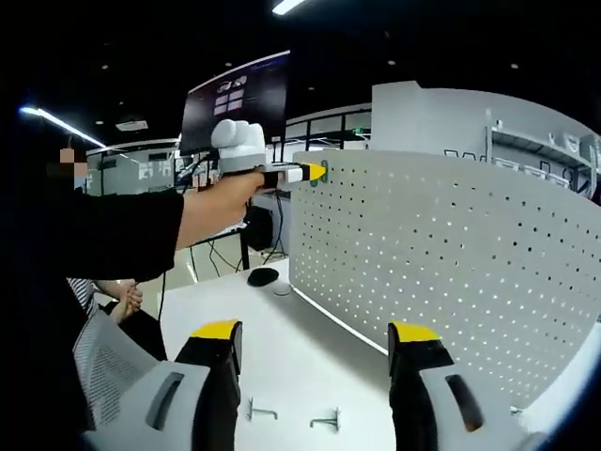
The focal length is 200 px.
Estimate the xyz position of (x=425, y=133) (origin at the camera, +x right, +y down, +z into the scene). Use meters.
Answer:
(1.584, -1.319, 2.156)

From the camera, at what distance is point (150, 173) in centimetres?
382.4

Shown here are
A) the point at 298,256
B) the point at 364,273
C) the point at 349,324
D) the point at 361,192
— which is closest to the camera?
the point at 361,192

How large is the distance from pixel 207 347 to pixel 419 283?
0.293 meters

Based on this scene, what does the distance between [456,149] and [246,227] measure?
2665mm

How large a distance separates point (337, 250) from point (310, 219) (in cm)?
9.8

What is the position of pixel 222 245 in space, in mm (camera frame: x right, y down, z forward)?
(-1338, 238, 2800)

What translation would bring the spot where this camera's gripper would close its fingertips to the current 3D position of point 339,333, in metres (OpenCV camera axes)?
(0.053, 0.171, 0.263)

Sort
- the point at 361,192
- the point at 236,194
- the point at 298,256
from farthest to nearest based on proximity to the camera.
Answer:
the point at 298,256
the point at 361,192
the point at 236,194

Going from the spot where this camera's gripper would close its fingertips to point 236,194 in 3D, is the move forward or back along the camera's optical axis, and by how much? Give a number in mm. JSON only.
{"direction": "forward", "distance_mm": 125}

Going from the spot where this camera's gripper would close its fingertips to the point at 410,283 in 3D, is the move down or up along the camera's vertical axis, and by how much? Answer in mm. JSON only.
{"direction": "down", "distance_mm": 29}

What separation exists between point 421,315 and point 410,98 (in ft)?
9.974

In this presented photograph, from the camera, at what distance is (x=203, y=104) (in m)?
0.657

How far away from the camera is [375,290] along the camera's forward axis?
13.14 inches

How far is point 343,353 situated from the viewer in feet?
1.094

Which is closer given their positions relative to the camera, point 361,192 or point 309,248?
point 361,192

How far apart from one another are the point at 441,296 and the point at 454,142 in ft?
8.827

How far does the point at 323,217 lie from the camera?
412mm

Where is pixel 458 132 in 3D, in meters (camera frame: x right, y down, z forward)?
(1.945, -1.273, 1.826)

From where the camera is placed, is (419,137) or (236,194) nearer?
(236,194)

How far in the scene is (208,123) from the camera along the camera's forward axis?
0.664 m

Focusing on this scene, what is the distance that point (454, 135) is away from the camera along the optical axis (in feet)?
6.193

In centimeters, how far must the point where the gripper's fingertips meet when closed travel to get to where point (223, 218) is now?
19.7

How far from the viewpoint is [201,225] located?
239 mm

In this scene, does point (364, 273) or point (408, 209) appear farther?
point (364, 273)

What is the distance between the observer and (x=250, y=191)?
0.264 meters

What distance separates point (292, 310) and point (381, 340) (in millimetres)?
227
